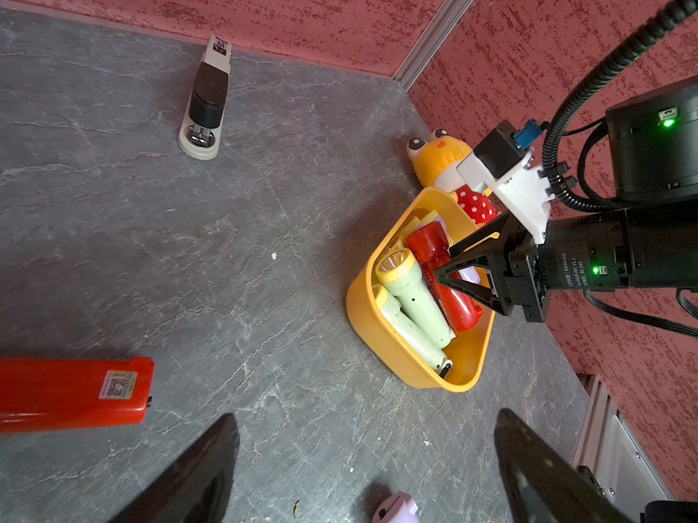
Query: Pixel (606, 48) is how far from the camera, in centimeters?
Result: 43.5 centimeters.
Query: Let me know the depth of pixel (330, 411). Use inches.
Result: 10.9 inches.
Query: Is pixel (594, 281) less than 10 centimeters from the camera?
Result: No.
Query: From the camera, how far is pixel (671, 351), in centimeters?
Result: 47.4 centimeters.
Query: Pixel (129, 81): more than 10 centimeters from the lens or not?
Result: Yes.
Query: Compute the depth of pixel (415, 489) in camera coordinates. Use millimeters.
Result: 286 millimeters.
